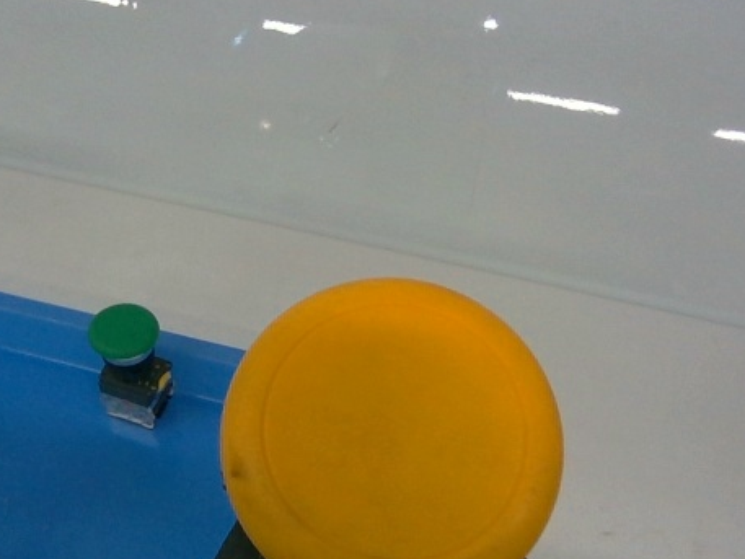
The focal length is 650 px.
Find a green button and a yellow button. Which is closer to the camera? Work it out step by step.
Green button: pixel (124, 330), depth ~ 34.7 cm
Yellow button: pixel (393, 429), depth ~ 6.9 cm
Depths: 6.9 < 34.7
Answer: yellow button
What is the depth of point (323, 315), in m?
0.075
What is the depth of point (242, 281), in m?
0.491
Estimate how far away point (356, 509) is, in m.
0.066
